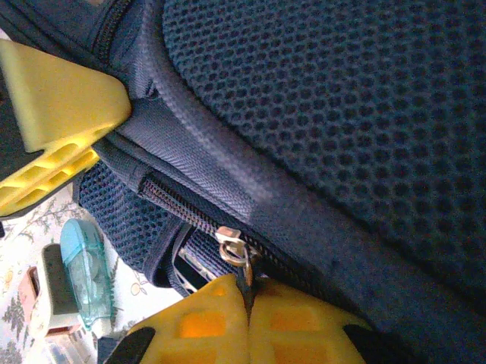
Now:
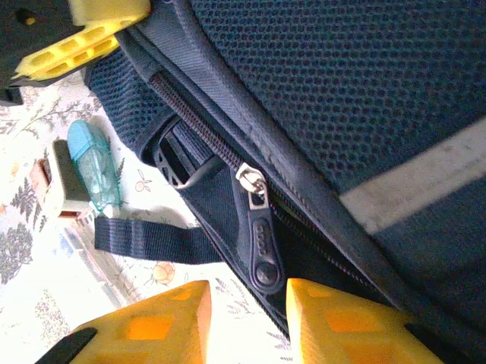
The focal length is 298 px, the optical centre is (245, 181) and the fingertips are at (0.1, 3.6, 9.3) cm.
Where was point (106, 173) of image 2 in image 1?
[99, 277]
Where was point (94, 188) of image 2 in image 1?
[84, 299]
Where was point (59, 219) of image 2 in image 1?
[47, 338]
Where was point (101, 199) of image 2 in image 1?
[90, 312]
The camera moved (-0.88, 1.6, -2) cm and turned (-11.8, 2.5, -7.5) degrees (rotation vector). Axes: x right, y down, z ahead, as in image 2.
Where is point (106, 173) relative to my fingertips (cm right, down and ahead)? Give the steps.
In image 1: (99, 277)
Lens distortion: small
Without the rotation = (99, 277) rotated by (11.8, -2.5, 7.5) degrees = (81, 194)
Shift in x = 81 − 106 = -25 px
Pixels from centre = 81 − 245 = -164 px
Depth = (focal length × move right − pixels from centre × move ahead) ÷ shift = (298 × (-0.88) − (-164) × (-2)) ÷ (-25) = (-262.24 − 328) ÷ (-25) = -590.24 ÷ (-25) = 23.6 cm
Right of the camera = (x − centre x) × depth ÷ focal length = (106 − 245) × 23.6 ÷ 298 = -11.0 cm
Down from the camera = (y − centre y) × depth ÷ focal length = (173 − 181) × 23.6 ÷ 298 = -0.6 cm
From the fingertips = (right, down, depth) − fingertips = (-11.0, -0.6, 23.6) − (0.1, 3.6, 9.3) = (-11.1, -4.2, 14.3) cm
Would the fingertips close on that exact spot? no
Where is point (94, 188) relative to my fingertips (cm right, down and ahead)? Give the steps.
In image 1: (84, 299)
Lens distortion: small
Without the rotation = (84, 299) rotated by (11.8, -2.5, 7.5) degrees = (66, 213)
Shift in x = 66 − 94 = -28 px
Pixels from centre = 66 − 245 = -179 px
Depth = (focal length × move right − pixels from centre × move ahead) ÷ shift = (298 × (-0.88) − (-179) × (-2)) ÷ (-28) = (-262.24 − 358) ÷ (-28) = -620.24 ÷ (-28) = 22.2 cm
Right of the camera = (x − centre x) × depth ÷ focal length = (94 − 245) × 22.2 ÷ 298 = -11.2 cm
Down from the camera = (y − centre y) × depth ÷ focal length = (188 − 181) × 22.2 ÷ 298 = 0.5 cm
From the fingertips = (right, down, depth) − fingertips = (-11.2, 0.5, 22.2) − (0.1, 3.6, 9.3) = (-11.3, -3.1, 12.9) cm
Would the fingertips close on that exact spot? no
